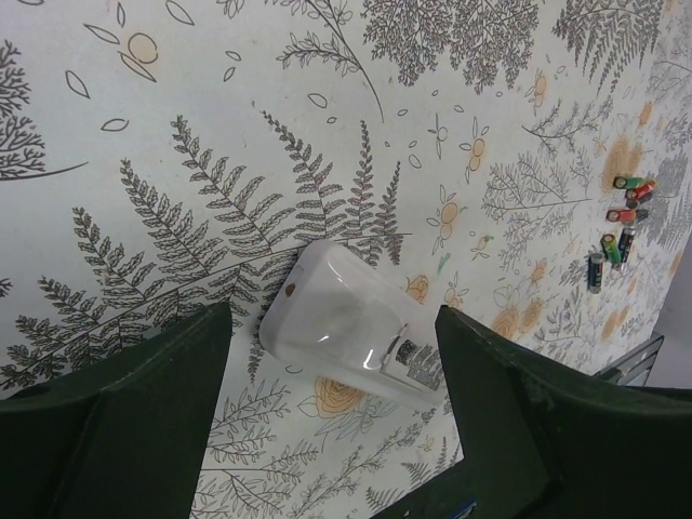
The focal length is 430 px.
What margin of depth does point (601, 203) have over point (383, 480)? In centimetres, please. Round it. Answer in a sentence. It's 9 cm farther away.
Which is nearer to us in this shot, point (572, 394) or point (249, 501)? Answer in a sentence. I'd say point (572, 394).
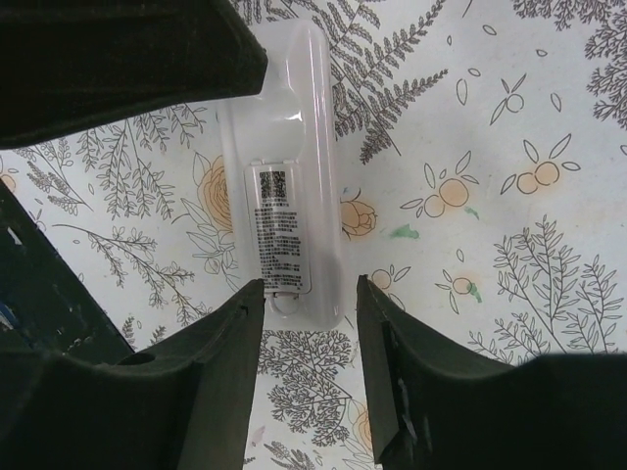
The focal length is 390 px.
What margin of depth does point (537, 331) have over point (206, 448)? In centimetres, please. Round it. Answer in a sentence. It's 10 cm farther away.
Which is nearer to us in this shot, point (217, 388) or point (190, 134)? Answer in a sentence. I'd say point (217, 388).
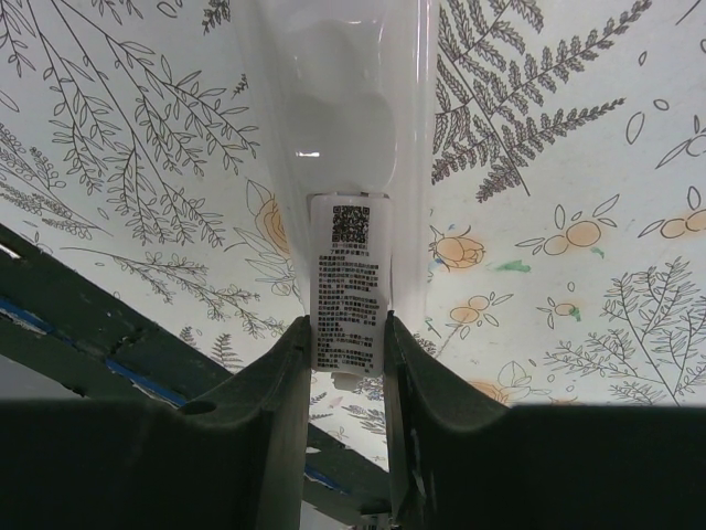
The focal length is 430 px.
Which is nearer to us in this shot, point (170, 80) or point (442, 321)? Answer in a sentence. I'd say point (170, 80).
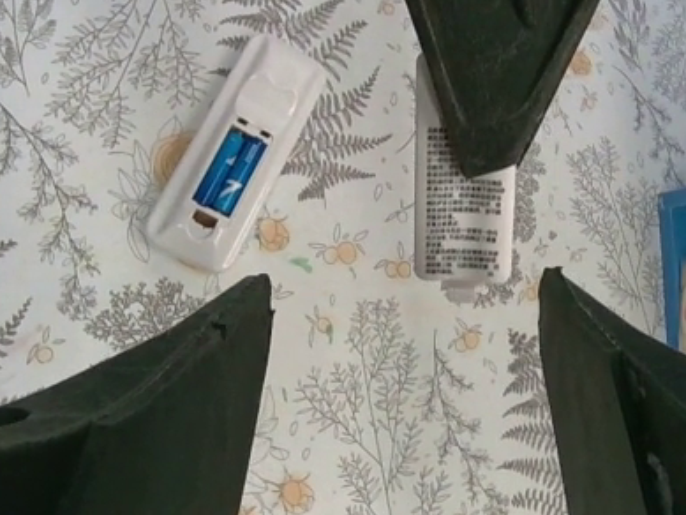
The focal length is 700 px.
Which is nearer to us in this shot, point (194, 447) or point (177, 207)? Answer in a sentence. I'd say point (194, 447).
